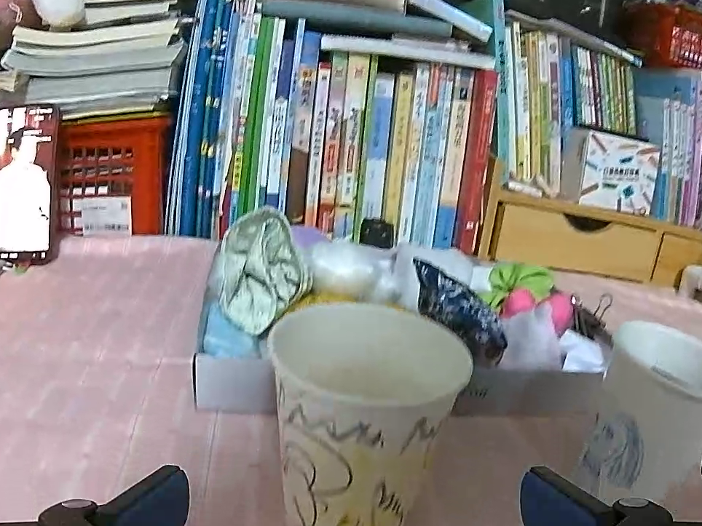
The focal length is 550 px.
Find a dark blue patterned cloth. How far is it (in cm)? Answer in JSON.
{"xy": [456, 308], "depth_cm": 33.0}
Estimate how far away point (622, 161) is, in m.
0.604
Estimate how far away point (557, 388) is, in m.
0.324
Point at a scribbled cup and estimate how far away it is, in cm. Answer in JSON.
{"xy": [362, 435], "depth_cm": 17.5}
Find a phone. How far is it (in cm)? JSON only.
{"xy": [23, 184], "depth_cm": 45.1}
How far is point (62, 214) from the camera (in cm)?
52.6
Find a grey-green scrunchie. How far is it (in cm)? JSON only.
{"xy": [260, 275], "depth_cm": 34.6}
